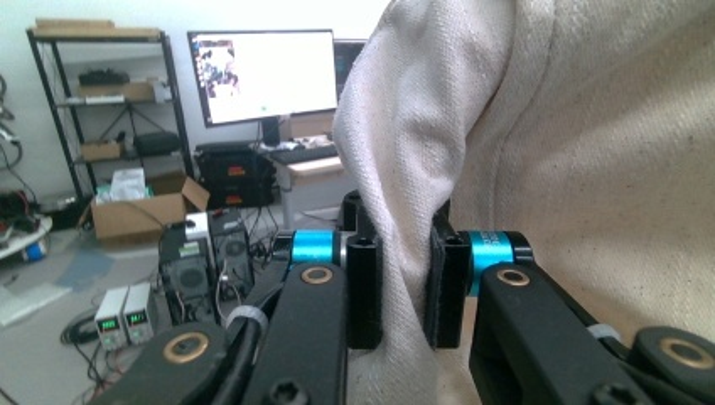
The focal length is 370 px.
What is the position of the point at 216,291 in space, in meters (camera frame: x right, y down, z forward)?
(-0.580, 0.365, 1.502)

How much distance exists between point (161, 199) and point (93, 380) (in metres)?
1.133

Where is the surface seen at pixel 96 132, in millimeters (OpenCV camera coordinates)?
(-1905, -511, 2653)

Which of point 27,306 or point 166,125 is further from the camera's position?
point 166,125

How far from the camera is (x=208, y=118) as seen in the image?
1.495 meters

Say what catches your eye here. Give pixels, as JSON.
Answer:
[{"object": "fabric", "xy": [540, 169]}]

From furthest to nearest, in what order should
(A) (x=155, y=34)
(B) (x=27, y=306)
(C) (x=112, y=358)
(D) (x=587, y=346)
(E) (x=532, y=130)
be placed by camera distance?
(A) (x=155, y=34), (B) (x=27, y=306), (C) (x=112, y=358), (E) (x=532, y=130), (D) (x=587, y=346)

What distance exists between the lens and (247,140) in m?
2.801

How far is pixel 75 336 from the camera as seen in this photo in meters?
1.466

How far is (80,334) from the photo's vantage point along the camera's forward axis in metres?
1.472

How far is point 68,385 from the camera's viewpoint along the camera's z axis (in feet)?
4.131

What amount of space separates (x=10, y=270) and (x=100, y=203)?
0.558 meters

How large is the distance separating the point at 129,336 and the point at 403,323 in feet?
5.443

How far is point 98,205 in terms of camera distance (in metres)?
2.089

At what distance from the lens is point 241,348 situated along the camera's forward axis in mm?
58

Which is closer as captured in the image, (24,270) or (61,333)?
(61,333)

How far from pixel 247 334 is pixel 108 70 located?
3.061 metres

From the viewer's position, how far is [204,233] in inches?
58.92
